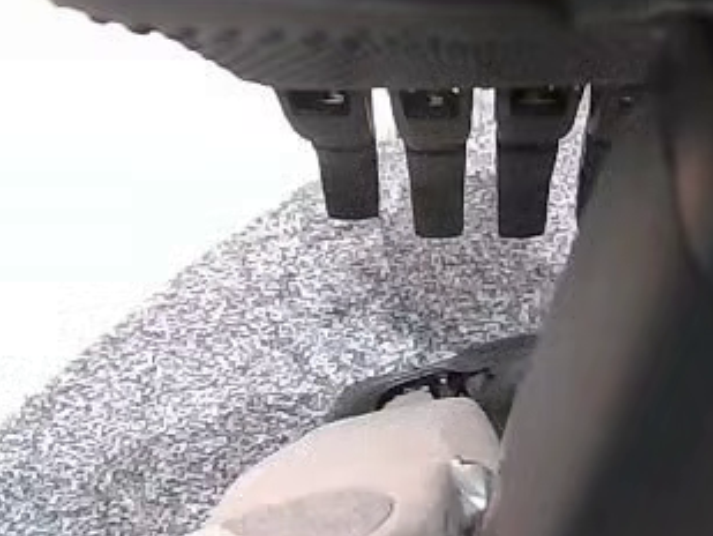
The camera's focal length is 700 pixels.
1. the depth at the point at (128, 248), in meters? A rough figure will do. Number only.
0.50
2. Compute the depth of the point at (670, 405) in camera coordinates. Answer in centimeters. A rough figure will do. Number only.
6
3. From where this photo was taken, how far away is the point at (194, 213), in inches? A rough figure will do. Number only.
20
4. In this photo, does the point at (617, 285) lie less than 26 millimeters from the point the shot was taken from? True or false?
false
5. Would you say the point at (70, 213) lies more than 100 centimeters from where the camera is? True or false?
false
